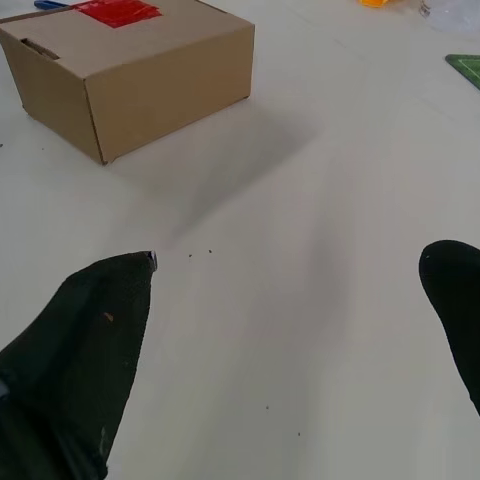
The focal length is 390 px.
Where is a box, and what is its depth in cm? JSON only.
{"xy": [121, 70], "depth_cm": 24.0}
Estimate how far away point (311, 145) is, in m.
0.325
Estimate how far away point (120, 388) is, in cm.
7.4
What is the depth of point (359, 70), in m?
0.444
